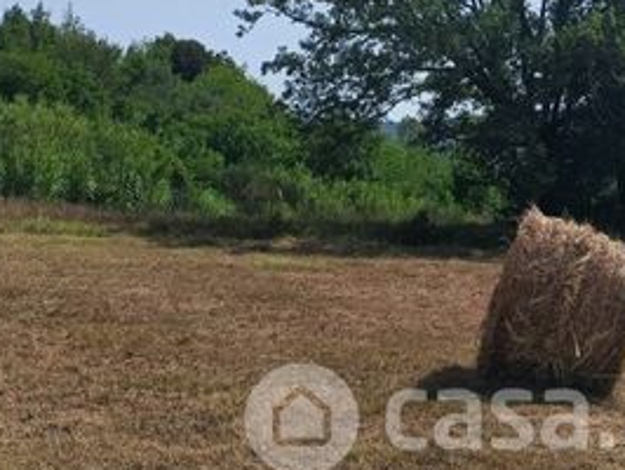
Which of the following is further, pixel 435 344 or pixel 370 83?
pixel 370 83

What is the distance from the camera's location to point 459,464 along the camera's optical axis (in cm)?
549

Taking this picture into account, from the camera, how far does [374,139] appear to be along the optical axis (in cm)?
2202

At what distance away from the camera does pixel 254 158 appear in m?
33.6

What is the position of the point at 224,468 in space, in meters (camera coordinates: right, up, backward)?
(-0.40, -1.10, -5.41)

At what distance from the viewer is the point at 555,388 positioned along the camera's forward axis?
6.92 meters

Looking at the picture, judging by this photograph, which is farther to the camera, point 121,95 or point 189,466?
point 121,95

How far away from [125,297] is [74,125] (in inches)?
709

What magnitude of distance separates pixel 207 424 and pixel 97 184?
19.4m

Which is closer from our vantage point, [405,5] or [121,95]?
[405,5]

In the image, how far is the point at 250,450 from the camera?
5.69m

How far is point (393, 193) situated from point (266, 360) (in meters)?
21.5

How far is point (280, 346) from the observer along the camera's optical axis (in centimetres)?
824

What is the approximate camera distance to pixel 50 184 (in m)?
24.2

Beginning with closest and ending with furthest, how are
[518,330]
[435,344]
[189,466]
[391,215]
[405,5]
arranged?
[189,466] < [518,330] < [435,344] < [405,5] < [391,215]

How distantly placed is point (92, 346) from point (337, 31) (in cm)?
1377

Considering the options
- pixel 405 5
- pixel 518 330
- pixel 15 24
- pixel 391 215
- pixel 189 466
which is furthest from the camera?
pixel 15 24

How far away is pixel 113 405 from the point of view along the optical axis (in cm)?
652

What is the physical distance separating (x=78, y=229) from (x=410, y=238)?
581cm

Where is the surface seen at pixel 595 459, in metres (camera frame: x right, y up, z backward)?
(1.45, -1.15, -5.57)

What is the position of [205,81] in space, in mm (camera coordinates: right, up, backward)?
(-4616, 6747, -48002)

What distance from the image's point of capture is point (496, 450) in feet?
18.8

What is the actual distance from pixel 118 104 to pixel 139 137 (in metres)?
10.1
